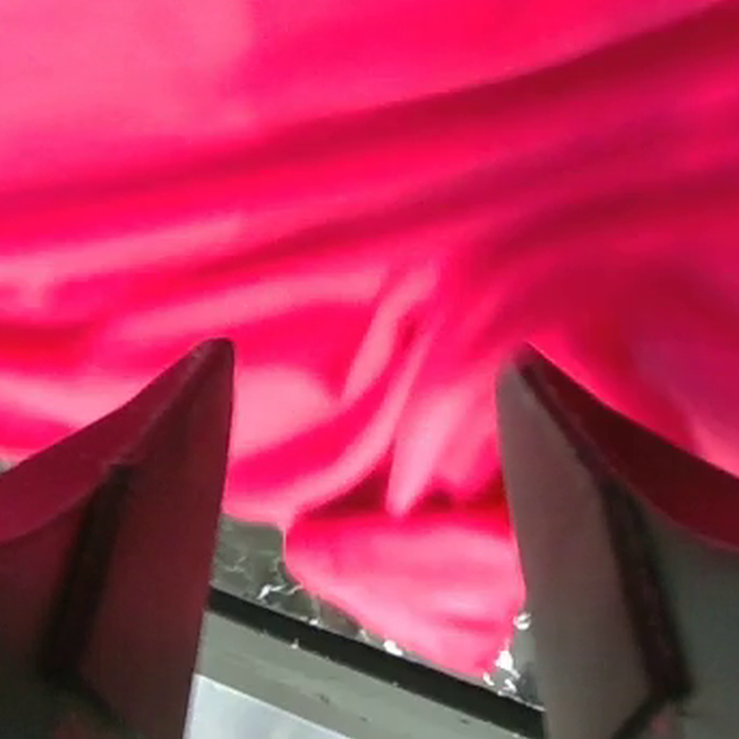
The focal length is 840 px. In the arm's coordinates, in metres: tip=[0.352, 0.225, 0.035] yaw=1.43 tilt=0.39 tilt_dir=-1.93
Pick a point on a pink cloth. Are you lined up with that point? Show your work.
Pink cloth: pixel (389, 54)
Where the gripper would land: (423, 234)
Gap right in the picture: about -0.007 m
Gap up in the picture: about 0.041 m
Picture right, in the arm's axes = (cos(yaw), sin(yaw)) = (cos(1.43), sin(1.43)) = (0.140, 0.990)
Picture up, in the arm's axes = (-sin(yaw), cos(yaw)) = (-0.990, 0.140)
Move = gap right * picture right + gap up * picture up = -0.007 * (0.140, 0.990) + 0.041 * (-0.990, 0.140) = (-0.042, -0.001) m
Target = tip + move = (0.352, 0.225) + (-0.042, -0.001) = (0.310, 0.224) m
Distance to move = sqrt((-0.042)^2 + (-0.001)^2) = 0.042 m
Lined up (within 0.02 m)? 0.042 >= 0.02, so no
